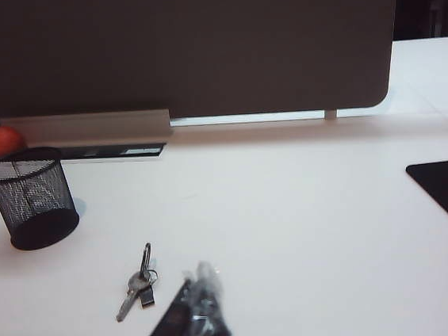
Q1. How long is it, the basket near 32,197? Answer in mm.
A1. In the real world, the longest dimension of the basket near 32,197 is about 129 millimetres.

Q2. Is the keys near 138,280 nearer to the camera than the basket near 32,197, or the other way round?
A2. Between the basket near 32,197 and the keys near 138,280, the one that comes first in depth is the keys.

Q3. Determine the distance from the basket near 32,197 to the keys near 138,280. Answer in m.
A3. The distance of the basket near 32,197 from the keys near 138,280 is about 0.169 metres.

